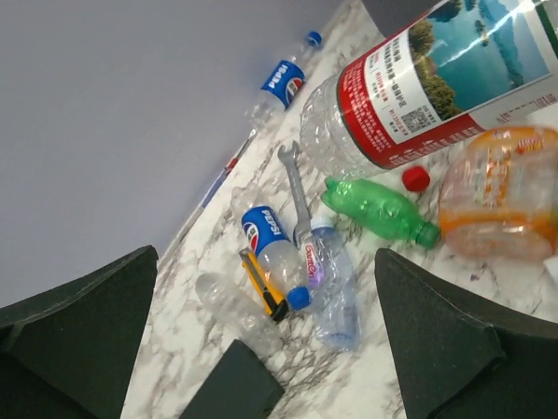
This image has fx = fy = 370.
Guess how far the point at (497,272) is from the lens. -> Depth: 38.7 cm.
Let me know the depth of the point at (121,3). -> Roughly 56.0 cm.
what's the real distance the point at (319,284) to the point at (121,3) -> My estimate is 51.6 cm.
